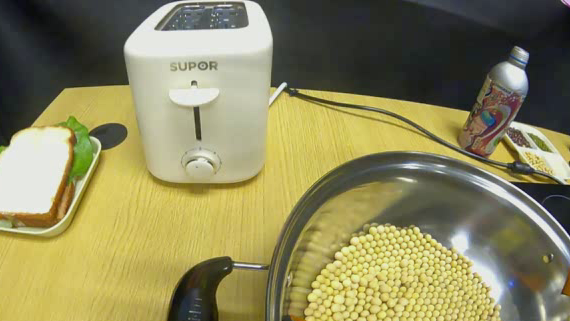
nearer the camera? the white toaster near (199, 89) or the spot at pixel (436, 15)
The white toaster near (199, 89)

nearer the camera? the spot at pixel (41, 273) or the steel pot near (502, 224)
The spot at pixel (41, 273)

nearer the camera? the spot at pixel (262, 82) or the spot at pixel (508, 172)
The spot at pixel (262, 82)

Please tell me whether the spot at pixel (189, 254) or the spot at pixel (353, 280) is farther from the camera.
The spot at pixel (189, 254)

